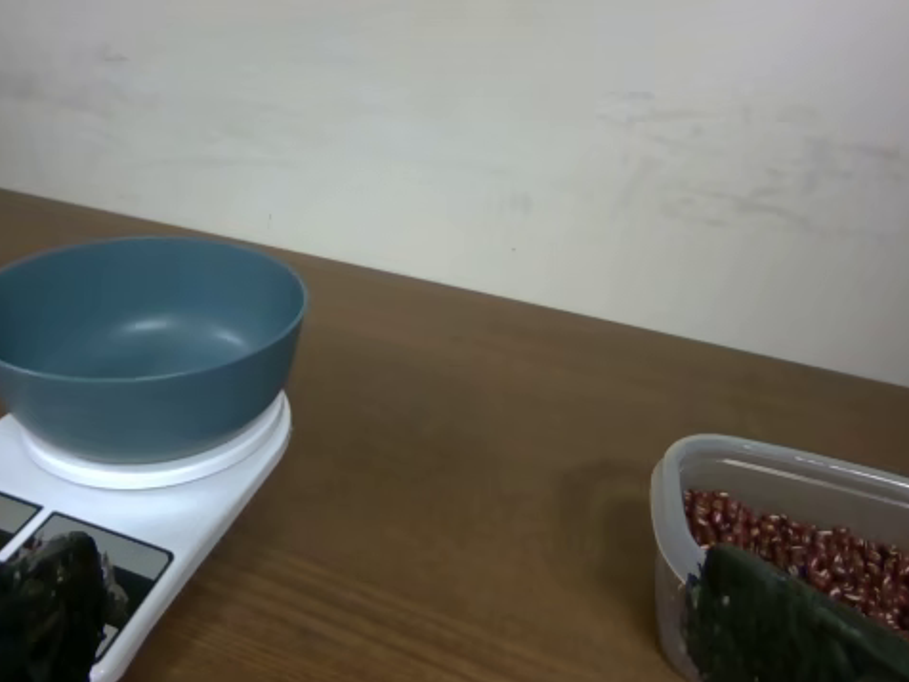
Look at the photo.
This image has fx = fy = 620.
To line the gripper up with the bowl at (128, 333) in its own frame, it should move 7.0 inches to the left and 3.4 inches down.
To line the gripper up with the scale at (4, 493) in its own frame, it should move 7.8 inches to the left and 4.8 inches down.
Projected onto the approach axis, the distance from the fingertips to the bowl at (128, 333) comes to 11.3 inches.
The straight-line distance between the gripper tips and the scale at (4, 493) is 11.4 inches.
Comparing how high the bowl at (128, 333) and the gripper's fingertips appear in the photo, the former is higher.
